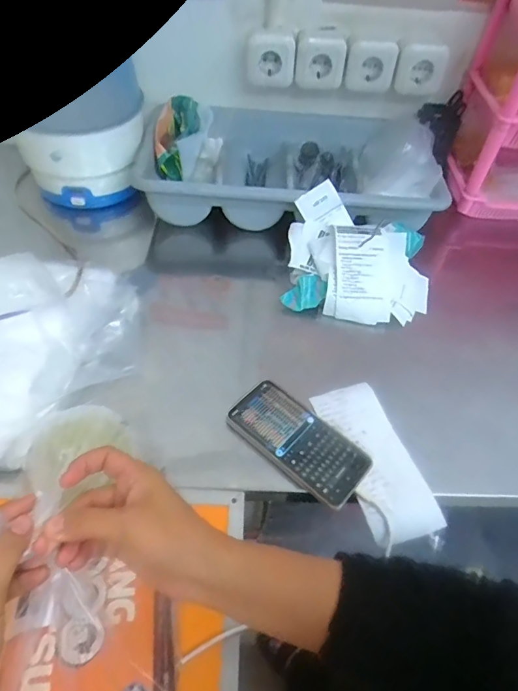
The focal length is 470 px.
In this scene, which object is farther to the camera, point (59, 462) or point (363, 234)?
point (363, 234)

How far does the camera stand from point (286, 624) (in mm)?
308

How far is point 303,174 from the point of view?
35.09 inches

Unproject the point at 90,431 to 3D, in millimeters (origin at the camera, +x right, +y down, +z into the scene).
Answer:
(-144, 73, 402)

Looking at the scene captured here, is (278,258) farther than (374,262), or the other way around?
(278,258)

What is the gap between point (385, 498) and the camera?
1.760ft

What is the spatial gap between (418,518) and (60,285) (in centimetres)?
55.3

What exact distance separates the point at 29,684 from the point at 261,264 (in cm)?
66.9

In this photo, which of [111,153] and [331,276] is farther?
[111,153]

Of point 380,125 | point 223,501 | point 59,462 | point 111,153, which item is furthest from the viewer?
point 380,125

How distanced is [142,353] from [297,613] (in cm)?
41.2

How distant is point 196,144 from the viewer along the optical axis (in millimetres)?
801

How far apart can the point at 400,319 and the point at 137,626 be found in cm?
53.0

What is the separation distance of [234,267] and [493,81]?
0.52m

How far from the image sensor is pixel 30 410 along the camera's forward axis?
1.759 feet

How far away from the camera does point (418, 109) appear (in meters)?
0.86

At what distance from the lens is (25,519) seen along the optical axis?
0.988 ft

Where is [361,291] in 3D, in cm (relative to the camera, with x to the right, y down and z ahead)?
(15.0, -7.9, 69.1)

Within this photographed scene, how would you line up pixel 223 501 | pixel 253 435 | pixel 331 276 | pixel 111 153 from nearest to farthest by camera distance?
pixel 223 501 < pixel 253 435 < pixel 331 276 < pixel 111 153

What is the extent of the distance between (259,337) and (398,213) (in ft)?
1.51

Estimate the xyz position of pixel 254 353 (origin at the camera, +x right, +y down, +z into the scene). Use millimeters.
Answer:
(-12, 20, 1130)

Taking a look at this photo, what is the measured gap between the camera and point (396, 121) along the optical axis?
87.8 centimetres

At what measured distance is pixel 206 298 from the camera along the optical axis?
128.9cm
